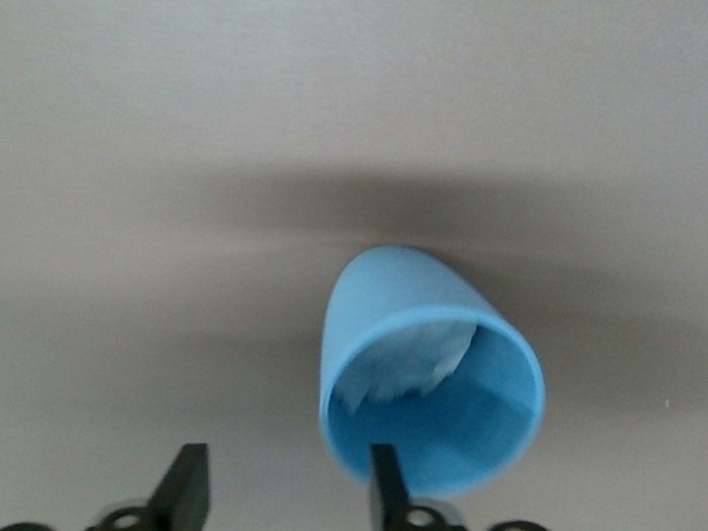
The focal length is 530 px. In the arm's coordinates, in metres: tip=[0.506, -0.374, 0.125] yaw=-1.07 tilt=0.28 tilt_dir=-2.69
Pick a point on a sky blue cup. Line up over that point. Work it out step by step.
Sky blue cup: pixel (458, 435)
Going straight down, the gripper lands at: (304, 298)
Gap right in the picture ≈ 0.069 m
Gap up in the picture ≈ -0.034 m
Picture right, in the arm's axes = (cos(yaw), sin(yaw)) = (cos(-1.07), sin(-1.07)) = (0.480, -0.877)
Picture up, in the arm's axes = (-sin(yaw), cos(yaw)) = (0.877, 0.480)
Move = gap right * picture right + gap up * picture up = 0.069 * (0.480, -0.877) + (-0.034) * (0.877, 0.480) = (0.003, -0.077) m
Target = tip + move = (0.506, -0.374) + (0.003, -0.077) = (0.509, -0.451) m
Distance to move = sqrt(0.003^2 + (-0.077)^2) = 0.077 m
Already lined up (within 0.02 m)? 0.077 >= 0.02, so no
